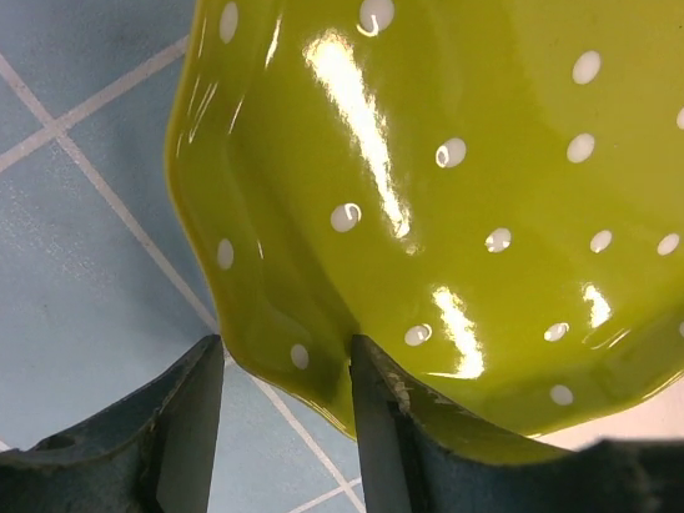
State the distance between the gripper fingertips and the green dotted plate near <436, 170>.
About 6.7 cm
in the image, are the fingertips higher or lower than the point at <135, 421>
Higher
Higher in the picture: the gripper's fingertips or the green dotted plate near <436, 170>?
The green dotted plate near <436, 170>
